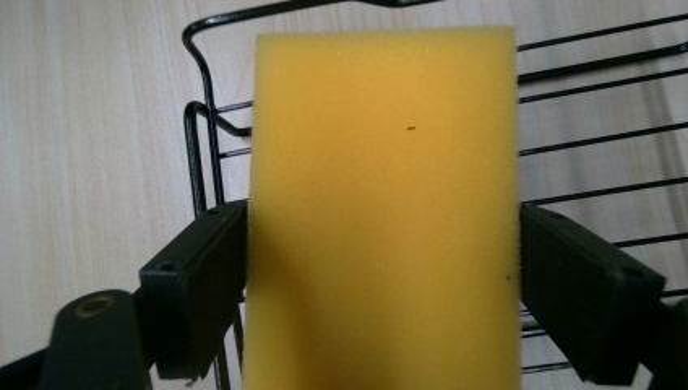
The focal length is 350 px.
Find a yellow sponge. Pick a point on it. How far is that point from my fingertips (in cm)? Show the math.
Where the fingertips would meet: at (371, 215), depth ≈ 11.2 cm
Yellow sponge: at (383, 303), depth ≈ 7.8 cm
Ahead = object depth - fingertip depth = 7.8 - 11.2 = -3.4 cm
Right of the fingertips ≈ 0.0 cm
Down from the fingertips ≈ 1.7 cm
Straight-line distance = √(ahead² + right² + down²) = √((-3.4)² + 0.0² + 1.7²) = 3.8 cm
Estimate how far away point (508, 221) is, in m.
0.079
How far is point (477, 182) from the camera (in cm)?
7.9
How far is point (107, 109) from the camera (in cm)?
17.5
